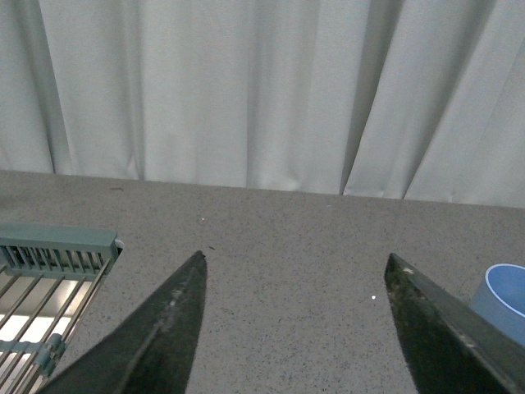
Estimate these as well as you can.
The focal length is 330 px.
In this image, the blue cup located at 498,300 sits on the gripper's right.
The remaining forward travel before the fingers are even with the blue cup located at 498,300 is 5.7 in.
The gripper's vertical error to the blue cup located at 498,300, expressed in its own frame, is 6.6 in down.
